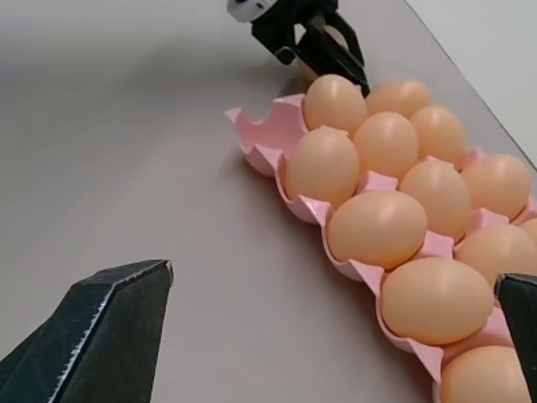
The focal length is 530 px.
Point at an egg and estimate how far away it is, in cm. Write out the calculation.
Pixel: (435, 299)
Edge pixels: (436, 257), (436, 344)
Size in the image = 344 − 257 = 87 px
Actual size ≈ 3.9 cm
Depth = focal length × actual size ÷ size in the image = 530 × 3.9 ÷ 87 = 23.8 cm
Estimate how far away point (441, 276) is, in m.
0.236
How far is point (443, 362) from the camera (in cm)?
23.6
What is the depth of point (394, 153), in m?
0.310
